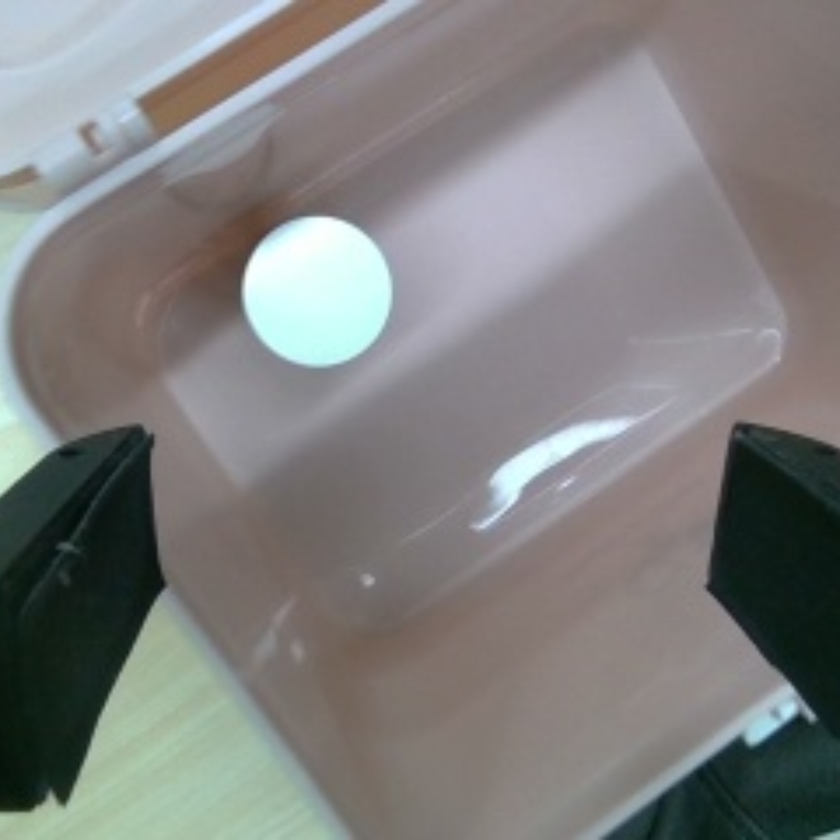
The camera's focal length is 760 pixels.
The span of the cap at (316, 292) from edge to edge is 4 centimetres.
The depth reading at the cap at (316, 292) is 20 centimetres.
